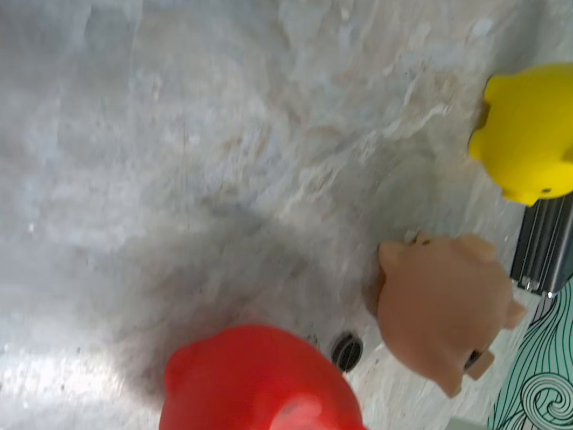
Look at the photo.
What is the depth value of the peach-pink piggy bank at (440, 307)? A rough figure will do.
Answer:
That's 0.28 meters.
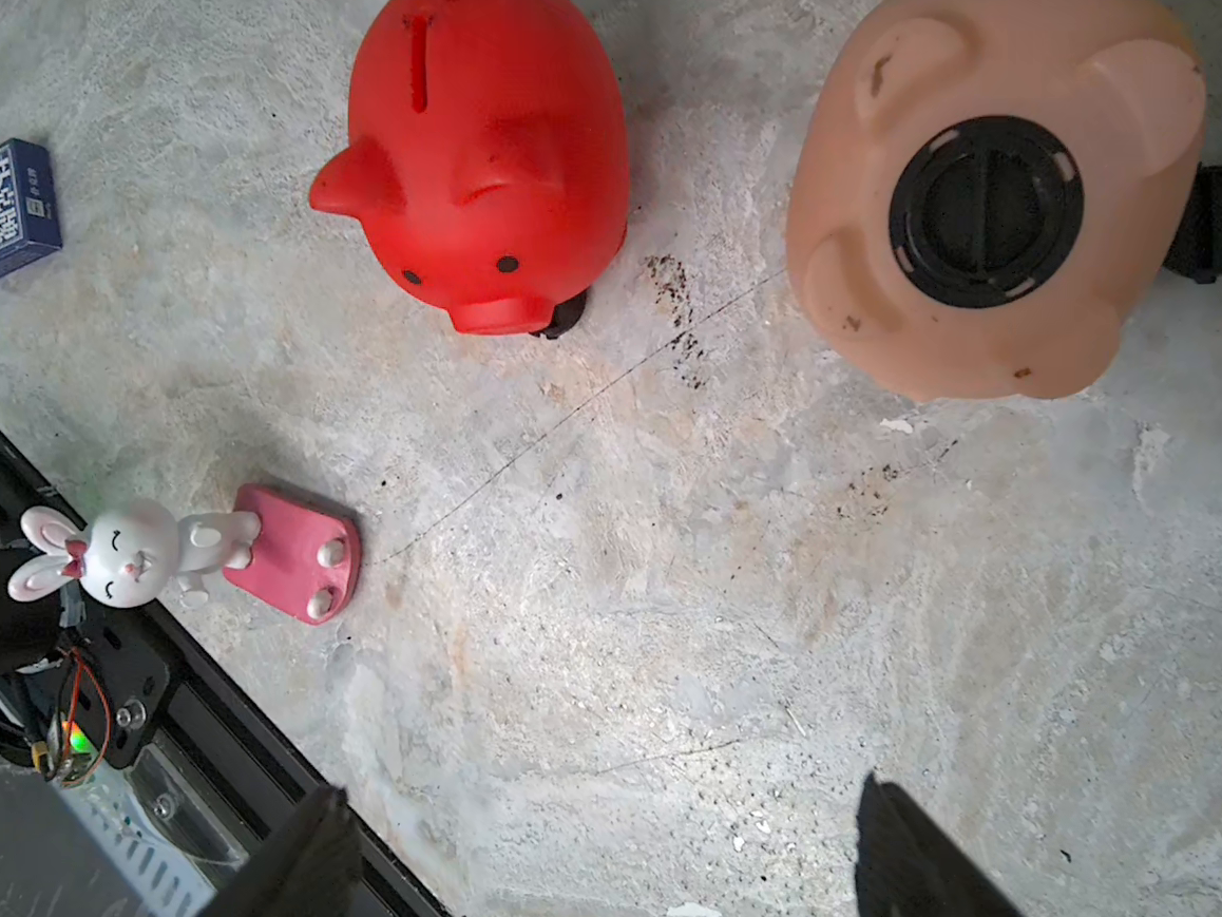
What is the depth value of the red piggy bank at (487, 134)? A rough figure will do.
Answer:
That's 0.22 meters.
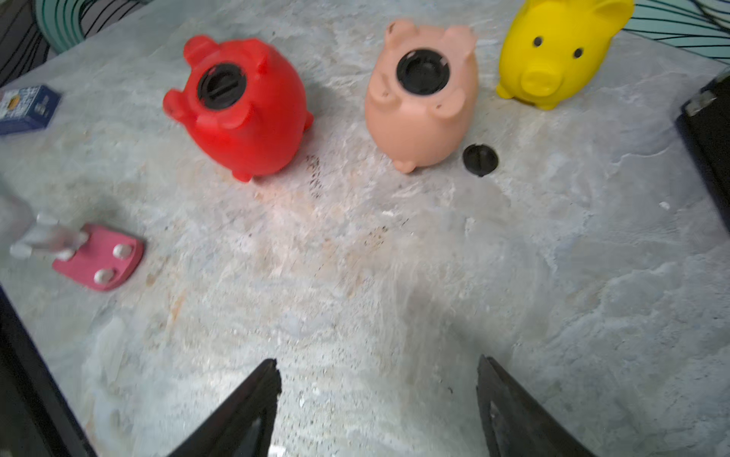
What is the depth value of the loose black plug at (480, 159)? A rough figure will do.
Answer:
That's 0.28 meters.
